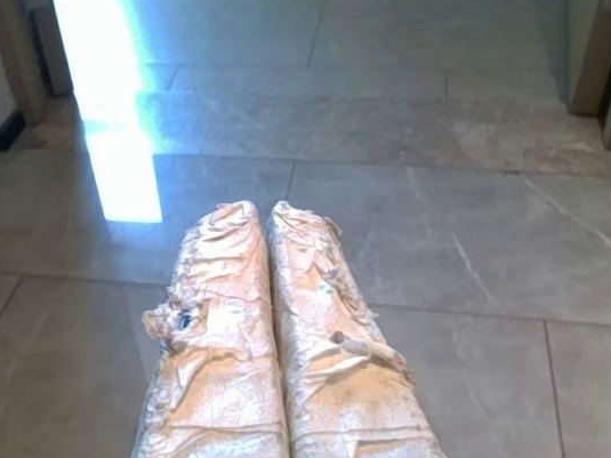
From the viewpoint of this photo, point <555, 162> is 1406 millimeters away.
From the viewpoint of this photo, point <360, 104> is 1576 millimeters away.
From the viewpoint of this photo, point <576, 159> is 1411 millimeters away.
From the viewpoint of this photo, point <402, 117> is 1538 millimeters away.
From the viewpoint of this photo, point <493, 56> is 1729 millimeters away.
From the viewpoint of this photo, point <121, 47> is 1834 millimeters away.
